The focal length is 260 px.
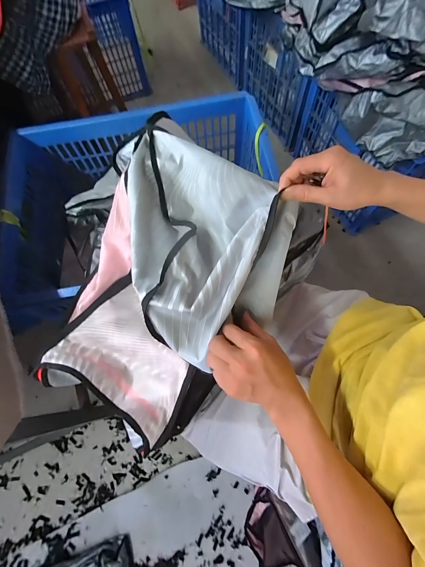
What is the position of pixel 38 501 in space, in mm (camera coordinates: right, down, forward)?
(-647, 811, 971)

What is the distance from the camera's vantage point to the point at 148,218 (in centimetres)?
41.3

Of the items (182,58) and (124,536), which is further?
(182,58)

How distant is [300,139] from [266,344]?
4.397 ft

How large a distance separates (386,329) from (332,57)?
87.8 cm

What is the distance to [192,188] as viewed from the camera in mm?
437

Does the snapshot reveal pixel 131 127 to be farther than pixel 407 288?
No

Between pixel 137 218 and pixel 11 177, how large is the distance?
1004 millimetres

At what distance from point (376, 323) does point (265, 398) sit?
0.827ft

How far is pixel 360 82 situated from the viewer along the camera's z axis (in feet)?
2.791

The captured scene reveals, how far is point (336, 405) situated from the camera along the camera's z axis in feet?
1.349

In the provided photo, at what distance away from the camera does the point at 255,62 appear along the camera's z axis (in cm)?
139.1

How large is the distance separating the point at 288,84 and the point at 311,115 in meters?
0.204

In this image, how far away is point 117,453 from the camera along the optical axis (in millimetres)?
1020

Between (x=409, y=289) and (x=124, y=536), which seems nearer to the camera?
(x=124, y=536)

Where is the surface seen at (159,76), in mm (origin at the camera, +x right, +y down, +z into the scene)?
(-350, -1364, 1723)

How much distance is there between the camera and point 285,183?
365mm

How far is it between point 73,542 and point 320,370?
1107 millimetres

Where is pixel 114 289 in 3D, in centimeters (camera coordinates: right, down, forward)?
(-18.7, 1.1, 49.8)

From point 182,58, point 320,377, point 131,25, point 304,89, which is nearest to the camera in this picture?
point 320,377

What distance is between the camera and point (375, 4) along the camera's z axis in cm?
67.9

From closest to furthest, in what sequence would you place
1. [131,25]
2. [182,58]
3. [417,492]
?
1. [417,492]
2. [131,25]
3. [182,58]

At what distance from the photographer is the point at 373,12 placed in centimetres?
68.9
